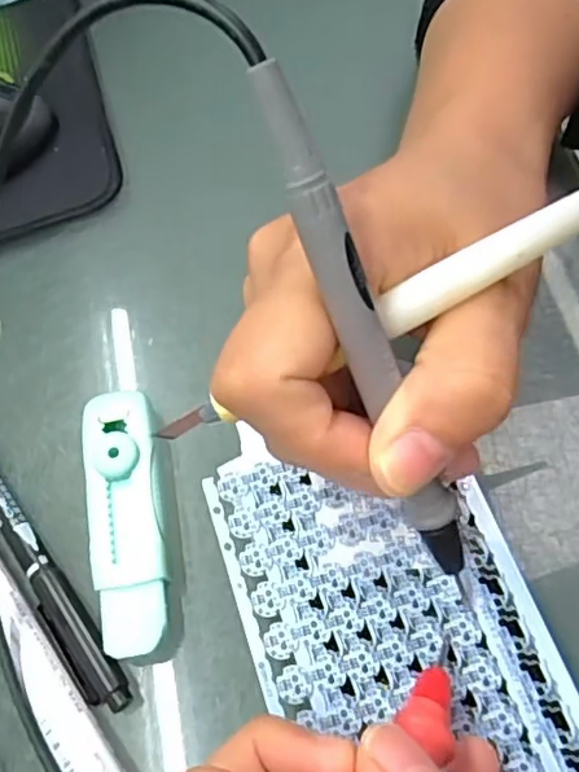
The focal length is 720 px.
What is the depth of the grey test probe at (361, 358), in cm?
16.6
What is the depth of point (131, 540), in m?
0.227
